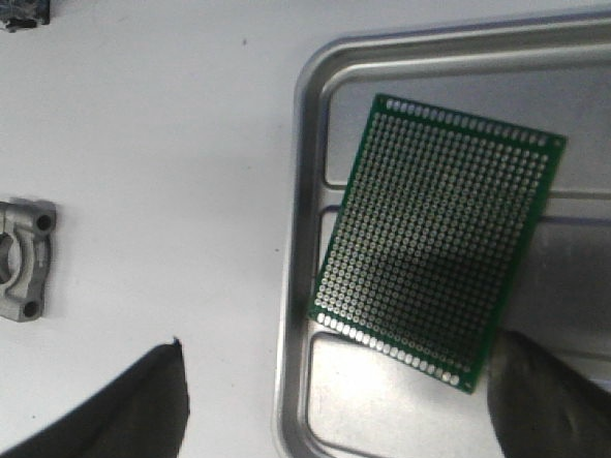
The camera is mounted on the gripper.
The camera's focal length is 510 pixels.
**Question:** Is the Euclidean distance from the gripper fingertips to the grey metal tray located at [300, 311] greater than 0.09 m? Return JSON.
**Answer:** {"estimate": false}

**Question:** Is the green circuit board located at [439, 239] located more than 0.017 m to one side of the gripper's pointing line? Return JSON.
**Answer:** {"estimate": true}

